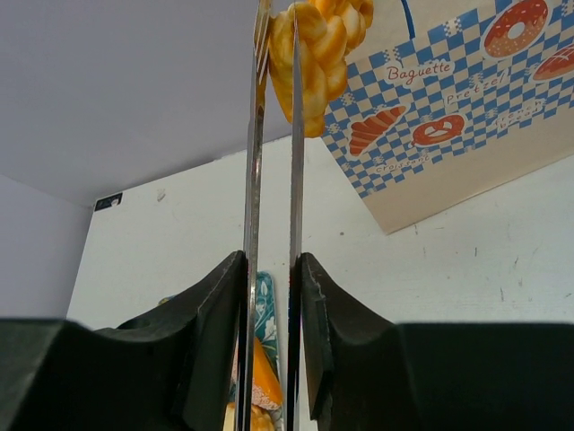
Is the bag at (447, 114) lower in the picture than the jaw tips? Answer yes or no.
No.
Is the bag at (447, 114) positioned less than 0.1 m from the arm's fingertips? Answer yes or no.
No.
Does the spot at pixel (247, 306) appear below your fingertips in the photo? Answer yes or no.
Yes.
